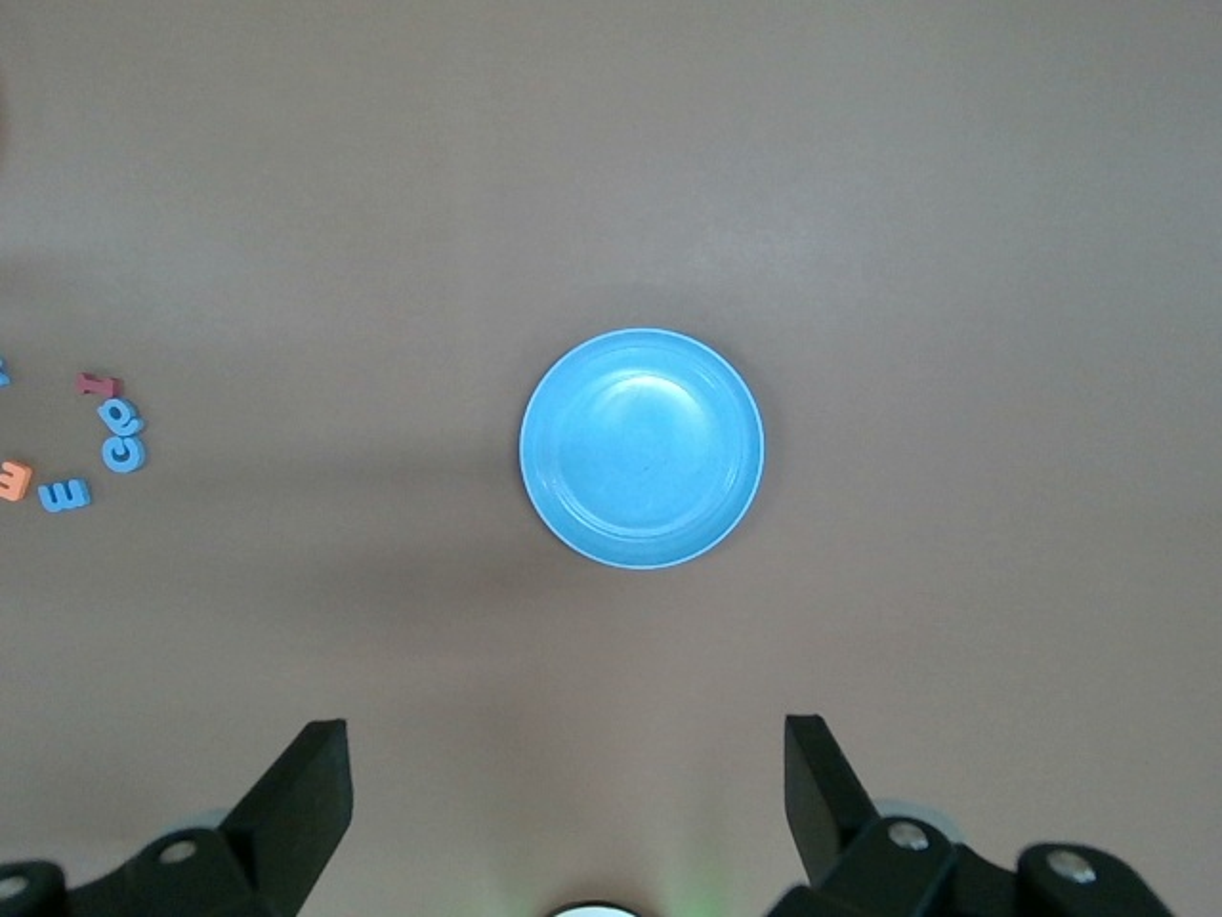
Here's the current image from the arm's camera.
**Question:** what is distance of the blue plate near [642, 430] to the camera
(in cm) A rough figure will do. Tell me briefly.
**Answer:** The blue plate near [642, 430] appears at a camera distance of 61 cm.

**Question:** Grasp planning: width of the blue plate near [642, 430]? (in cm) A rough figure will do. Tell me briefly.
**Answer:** Measured across, the blue plate near [642, 430] comes to 20 cm.

